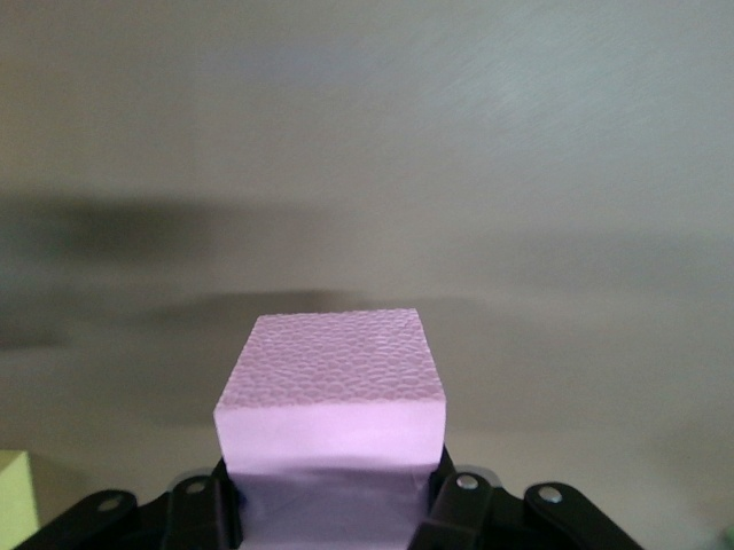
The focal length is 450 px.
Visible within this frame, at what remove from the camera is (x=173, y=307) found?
8.78 inches

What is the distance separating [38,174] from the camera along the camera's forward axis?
20.2cm

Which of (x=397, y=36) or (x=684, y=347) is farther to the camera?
(x=684, y=347)

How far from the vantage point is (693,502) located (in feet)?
0.915

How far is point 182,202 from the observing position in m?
0.209

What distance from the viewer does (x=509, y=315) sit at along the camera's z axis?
236 millimetres

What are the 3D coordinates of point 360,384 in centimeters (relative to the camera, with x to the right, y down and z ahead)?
(-0.3, 2.9, 12.1)

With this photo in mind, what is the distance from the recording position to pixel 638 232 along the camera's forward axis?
22.7cm

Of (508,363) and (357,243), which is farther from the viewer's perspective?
(508,363)

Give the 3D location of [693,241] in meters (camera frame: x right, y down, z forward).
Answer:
(0.170, -0.019, 0.230)

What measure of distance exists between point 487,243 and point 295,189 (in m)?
0.099

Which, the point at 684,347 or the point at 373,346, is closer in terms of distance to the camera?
the point at 373,346

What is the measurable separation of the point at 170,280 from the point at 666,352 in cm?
27.1

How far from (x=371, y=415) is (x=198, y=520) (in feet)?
0.148

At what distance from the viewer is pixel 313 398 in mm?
115

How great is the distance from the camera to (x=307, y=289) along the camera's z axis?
0.738 feet

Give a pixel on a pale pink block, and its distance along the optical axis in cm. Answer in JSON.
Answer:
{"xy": [330, 403], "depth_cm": 11.3}

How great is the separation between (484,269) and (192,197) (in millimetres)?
148
